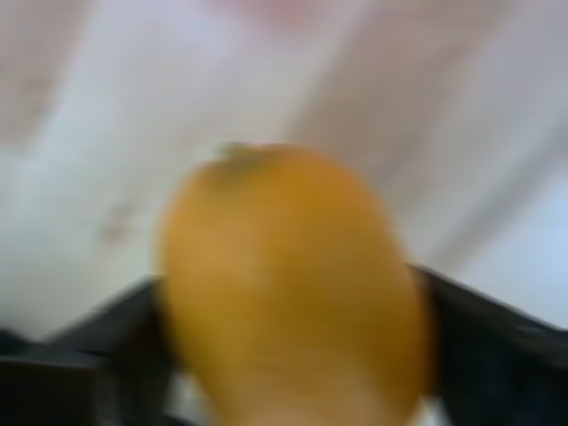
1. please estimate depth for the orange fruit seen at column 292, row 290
2.6 in
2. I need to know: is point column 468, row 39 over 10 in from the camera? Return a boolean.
false
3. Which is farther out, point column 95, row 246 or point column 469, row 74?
point column 95, row 246
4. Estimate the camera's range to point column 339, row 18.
5.9 in
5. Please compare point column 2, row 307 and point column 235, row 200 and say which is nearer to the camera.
point column 235, row 200
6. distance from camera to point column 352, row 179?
3.3 in
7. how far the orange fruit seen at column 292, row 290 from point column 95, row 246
6.1 in
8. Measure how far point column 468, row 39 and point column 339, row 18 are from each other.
2.0 in
